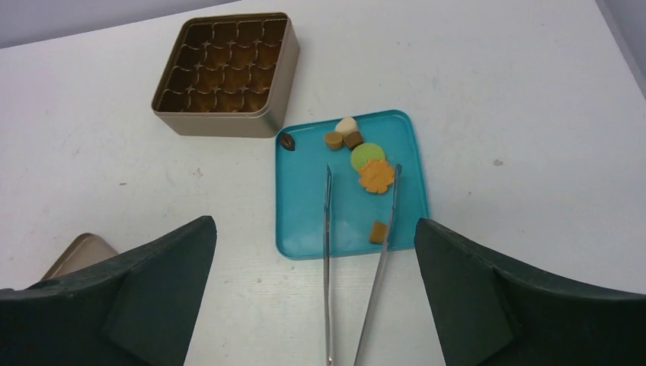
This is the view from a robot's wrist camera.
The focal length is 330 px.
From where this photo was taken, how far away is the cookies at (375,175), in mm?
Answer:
401 mm.
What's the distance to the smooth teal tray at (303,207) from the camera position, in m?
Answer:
That's 0.425 m.
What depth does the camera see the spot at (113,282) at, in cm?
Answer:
Looks like 7.6 cm.
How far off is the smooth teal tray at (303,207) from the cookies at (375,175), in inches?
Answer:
The distance is about 3.9 in.
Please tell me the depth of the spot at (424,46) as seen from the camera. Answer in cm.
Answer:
Estimated at 48.9 cm.
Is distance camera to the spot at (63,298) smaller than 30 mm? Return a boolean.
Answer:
false
